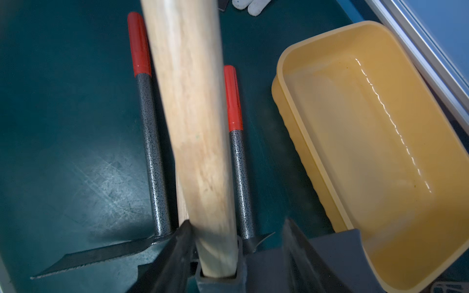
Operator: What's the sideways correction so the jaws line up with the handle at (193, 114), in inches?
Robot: 0.6 to the left
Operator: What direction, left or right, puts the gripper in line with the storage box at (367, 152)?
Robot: right
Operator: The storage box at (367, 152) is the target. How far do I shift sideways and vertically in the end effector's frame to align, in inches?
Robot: 10.1 to the right, 2.7 down
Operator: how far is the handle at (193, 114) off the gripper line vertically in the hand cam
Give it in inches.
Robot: 2.7 up
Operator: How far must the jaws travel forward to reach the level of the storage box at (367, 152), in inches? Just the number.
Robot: 8.4
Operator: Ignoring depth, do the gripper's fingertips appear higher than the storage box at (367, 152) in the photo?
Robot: no
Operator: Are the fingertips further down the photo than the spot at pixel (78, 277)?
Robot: no
